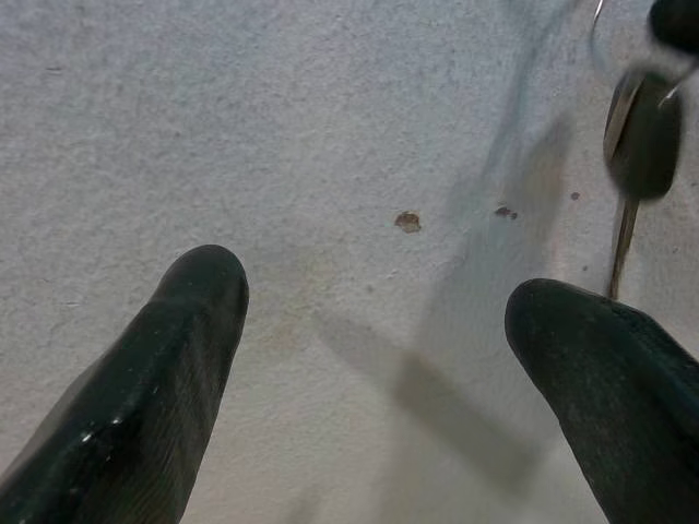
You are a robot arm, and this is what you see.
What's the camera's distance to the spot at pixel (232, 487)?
~19.0 cm

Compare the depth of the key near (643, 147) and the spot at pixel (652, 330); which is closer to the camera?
the spot at pixel (652, 330)

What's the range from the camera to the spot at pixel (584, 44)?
~14.3 cm

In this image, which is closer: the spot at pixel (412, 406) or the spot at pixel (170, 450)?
the spot at pixel (170, 450)

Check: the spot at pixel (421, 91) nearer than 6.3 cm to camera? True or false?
false

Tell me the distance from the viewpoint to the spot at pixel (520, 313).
~9.9 cm

